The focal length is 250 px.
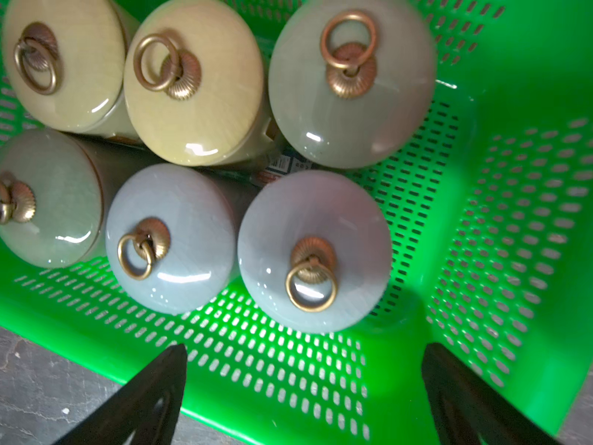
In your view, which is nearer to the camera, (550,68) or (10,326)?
(550,68)

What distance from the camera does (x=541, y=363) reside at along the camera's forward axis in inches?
4.44

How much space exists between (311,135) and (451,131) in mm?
130

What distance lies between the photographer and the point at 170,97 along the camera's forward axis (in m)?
0.13

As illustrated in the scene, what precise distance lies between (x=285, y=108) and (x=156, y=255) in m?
0.10

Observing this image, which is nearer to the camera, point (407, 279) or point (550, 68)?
point (550, 68)

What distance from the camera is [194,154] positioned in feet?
0.45

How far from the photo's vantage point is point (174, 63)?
12.1 cm

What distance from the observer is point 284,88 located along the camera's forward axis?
0.405ft

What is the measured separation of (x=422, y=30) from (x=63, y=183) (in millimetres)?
208

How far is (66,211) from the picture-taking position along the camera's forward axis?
0.493 ft

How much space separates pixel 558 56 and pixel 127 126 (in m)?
0.24

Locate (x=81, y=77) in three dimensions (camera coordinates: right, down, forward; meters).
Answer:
(-0.119, -0.075, 0.139)

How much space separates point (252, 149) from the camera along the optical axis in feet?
0.50

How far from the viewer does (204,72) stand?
0.413ft

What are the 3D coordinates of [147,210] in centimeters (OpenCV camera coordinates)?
(-8.2, -0.6, 13.9)

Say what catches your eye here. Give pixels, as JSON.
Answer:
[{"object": "sticker", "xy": [281, 167]}]

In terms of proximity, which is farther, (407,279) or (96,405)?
(96,405)
